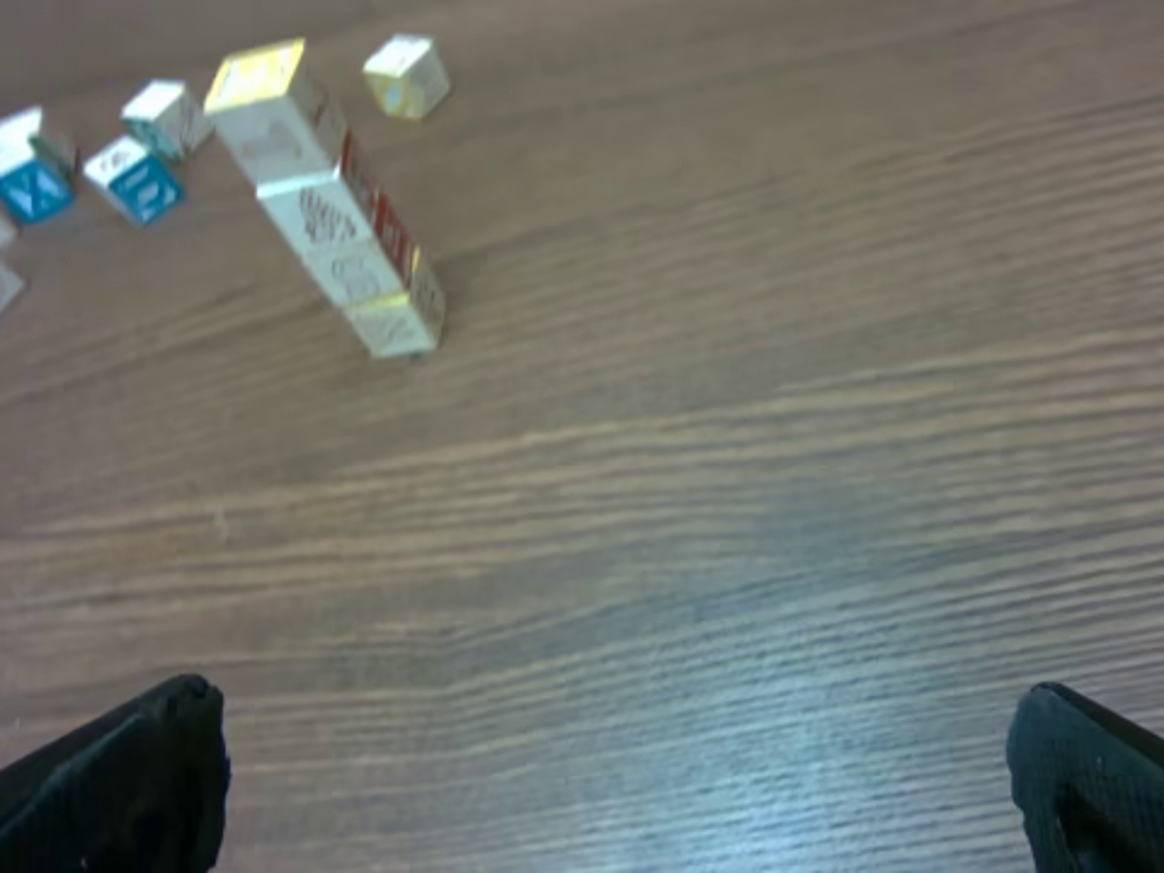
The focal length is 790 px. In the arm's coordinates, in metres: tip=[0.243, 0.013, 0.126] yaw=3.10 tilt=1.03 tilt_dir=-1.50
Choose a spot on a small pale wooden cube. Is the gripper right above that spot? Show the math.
Small pale wooden cube: at (272, 112)
Spot straight below the gripper: (730, 852)
Offset right in the image ≈ -0.120 m
Offset up in the image ≈ 0.194 m
Image right, in the arm's axes = (cos(yaw), sin(yaw)) = (cos(3.10), sin(3.10)) = (-0.999, 0.042)
Image up, in the arm's axes = (-sin(yaw), cos(yaw)) = (-0.042, -0.999)
Move = offset right × image right + offset up × image up = -0.120 × (-0.999, 0.042) + 0.194 × (-0.042, -0.999) = (0.112, -0.199) m
Goal = tip + move = (0.243, 0.013) + (0.112, -0.199) = (0.355, -0.186) m
Distance to move = √(0.112² + (-0.199)²) = 0.228 m
Lined up (within 0.02 m)? 0.228 ≥ 0.02, so no
